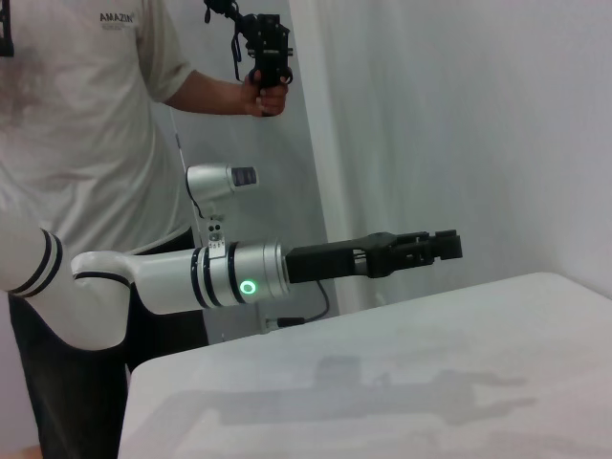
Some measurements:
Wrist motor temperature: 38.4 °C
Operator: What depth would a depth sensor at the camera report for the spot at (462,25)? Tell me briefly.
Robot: Roughly 0.949 m from the viewpoint.
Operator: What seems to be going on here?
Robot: Someone seems to be setting up or guiding a robot arm over an empty table while holding a black device.
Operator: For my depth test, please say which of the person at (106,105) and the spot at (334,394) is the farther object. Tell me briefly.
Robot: The person at (106,105).
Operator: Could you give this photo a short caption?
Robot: White robot arm above a bare table
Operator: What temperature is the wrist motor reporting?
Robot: The wrist motor is reporting 38.4 °C.
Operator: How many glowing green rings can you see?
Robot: Just one
